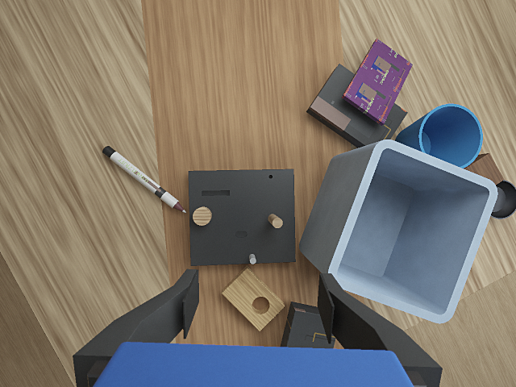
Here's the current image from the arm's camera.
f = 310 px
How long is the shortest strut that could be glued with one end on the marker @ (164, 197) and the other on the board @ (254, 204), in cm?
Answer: 0.5
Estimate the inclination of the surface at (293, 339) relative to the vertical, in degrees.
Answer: 90
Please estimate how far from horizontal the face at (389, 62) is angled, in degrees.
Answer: 21
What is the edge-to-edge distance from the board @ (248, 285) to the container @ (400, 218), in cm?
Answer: 6.4
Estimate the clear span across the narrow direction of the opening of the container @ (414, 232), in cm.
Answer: 11.3
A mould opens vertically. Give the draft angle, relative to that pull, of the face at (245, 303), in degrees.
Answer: 90
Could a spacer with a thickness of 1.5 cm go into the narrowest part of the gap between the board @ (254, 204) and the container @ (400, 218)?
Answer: Nope.
